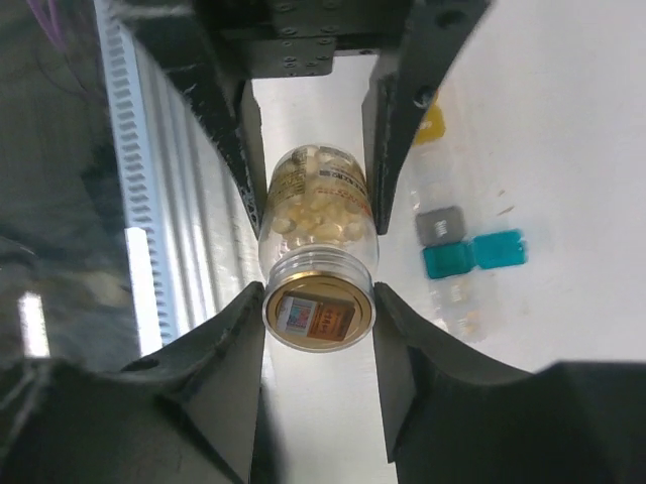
> The bottle at pixel 317,246, left or right of the fingertips, and how much? Report lengths in centimeters.
left 0.1
> The grey box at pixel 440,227, left or right of the fingertips, and how much? Report lengths in centimeters.
right 9.8
> How far in the gripper's pointing direction does the bottle at pixel 317,246 lie beyond the fingertips? Report lengths in centimeters. Leave out the unit.
0.6
